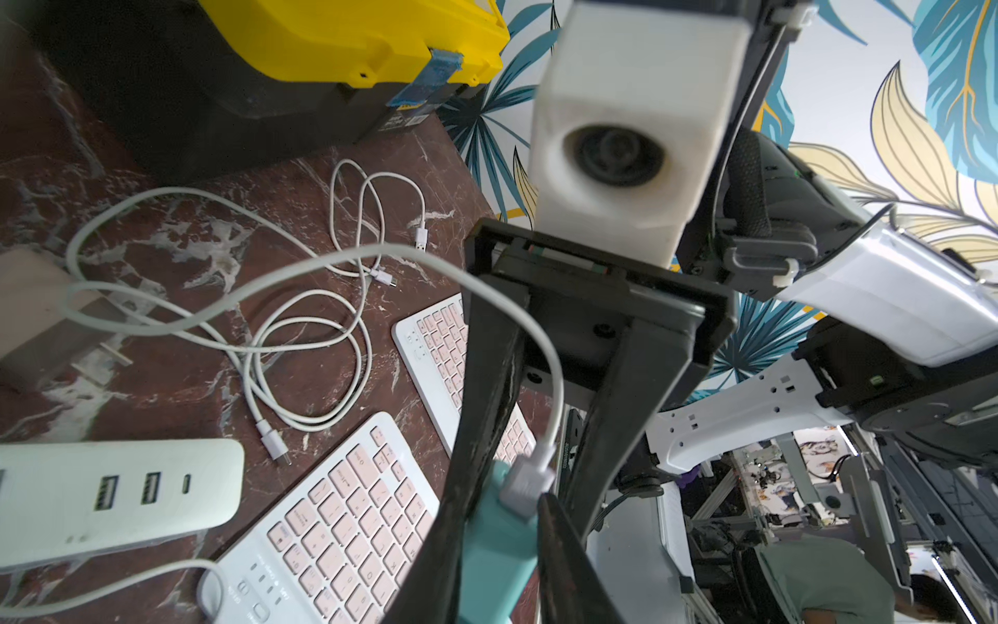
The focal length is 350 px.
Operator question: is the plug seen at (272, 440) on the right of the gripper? no
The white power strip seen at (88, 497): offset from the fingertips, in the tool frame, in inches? 6.7 inches to the left, 1.7 inches down, 1.4 inches forward
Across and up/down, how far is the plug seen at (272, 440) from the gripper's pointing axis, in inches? 5.7 inches to the left, 3.3 inches down
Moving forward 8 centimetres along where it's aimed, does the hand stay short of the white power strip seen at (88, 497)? no
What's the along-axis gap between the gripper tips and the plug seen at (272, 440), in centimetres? 10.3 centimetres
